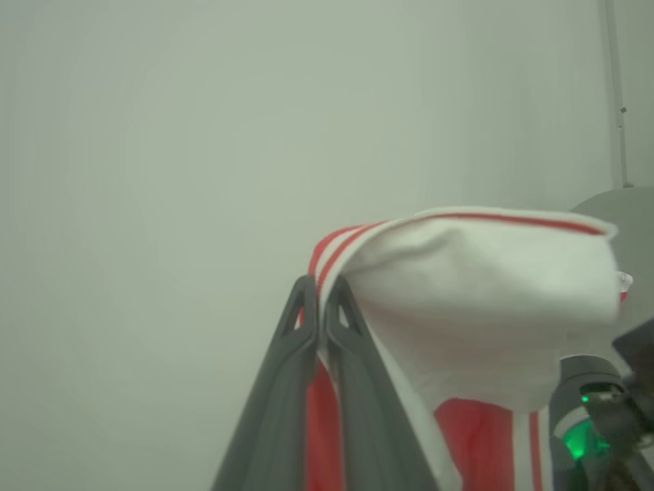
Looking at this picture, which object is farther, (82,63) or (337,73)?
(337,73)

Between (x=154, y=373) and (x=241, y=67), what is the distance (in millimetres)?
541

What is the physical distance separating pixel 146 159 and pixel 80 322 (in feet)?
0.875

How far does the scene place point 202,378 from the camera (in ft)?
1.936

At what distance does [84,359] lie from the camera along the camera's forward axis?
1.618 ft

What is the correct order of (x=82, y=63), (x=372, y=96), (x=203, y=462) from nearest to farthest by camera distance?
(x=82, y=63) < (x=203, y=462) < (x=372, y=96)

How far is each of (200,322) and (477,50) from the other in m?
0.854

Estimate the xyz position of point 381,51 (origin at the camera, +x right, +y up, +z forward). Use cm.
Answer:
(11.8, 41.4, 71.5)

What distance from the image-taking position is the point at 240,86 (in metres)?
0.578

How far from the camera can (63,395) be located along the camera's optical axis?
48.1 cm

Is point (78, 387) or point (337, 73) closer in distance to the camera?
point (78, 387)

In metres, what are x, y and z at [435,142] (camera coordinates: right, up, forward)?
(0.243, 0.227, 0.739)

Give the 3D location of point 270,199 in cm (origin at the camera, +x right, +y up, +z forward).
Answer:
(-10.2, 8.6, 62.9)

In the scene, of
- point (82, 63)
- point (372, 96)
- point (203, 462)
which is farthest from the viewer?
point (372, 96)

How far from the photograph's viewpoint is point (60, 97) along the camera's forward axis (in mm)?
452

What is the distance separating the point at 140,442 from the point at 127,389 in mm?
101

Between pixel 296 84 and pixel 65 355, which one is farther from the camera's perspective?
pixel 296 84

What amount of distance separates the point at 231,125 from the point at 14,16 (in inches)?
12.23

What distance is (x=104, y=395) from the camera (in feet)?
1.674

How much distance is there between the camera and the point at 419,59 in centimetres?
74.3

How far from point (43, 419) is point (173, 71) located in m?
0.567

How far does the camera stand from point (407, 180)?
725 millimetres

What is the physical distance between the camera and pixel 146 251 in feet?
1.732
